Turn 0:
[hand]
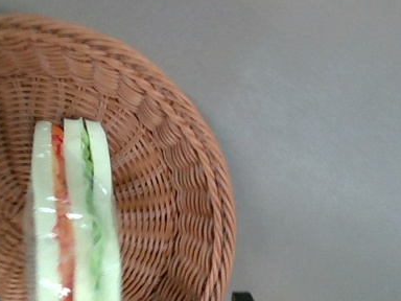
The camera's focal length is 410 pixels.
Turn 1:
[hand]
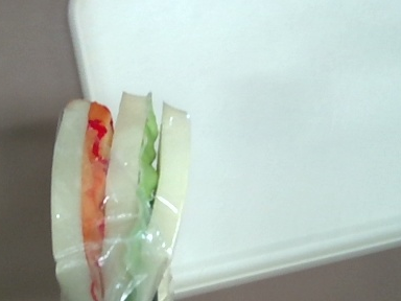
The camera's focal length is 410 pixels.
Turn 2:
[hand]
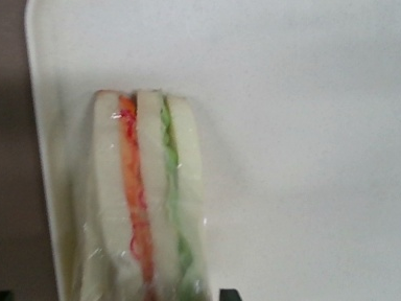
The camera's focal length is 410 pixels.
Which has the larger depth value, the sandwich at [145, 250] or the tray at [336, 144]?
The tray
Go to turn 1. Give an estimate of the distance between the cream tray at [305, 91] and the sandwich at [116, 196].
Approximately 0.244 meters
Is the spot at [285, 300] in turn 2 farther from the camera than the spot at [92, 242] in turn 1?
Yes
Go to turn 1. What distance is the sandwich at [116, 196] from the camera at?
Approximately 0.138 meters
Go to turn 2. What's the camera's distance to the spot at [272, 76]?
Approximately 0.228 meters
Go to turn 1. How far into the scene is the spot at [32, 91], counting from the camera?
Approximately 0.295 meters
